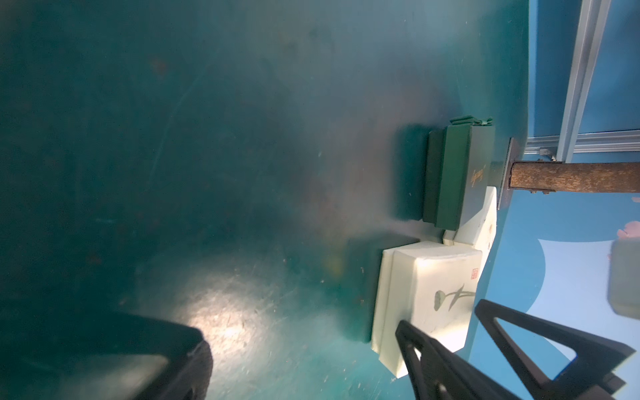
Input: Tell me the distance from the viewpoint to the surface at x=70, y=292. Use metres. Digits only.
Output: 0.064
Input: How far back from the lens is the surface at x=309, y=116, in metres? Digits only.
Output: 0.110
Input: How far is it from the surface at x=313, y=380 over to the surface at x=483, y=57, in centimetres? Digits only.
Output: 36.1
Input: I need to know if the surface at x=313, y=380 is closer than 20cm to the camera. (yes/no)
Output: Yes
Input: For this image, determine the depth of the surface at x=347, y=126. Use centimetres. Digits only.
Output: 13.0
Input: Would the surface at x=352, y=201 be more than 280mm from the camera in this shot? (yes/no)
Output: No
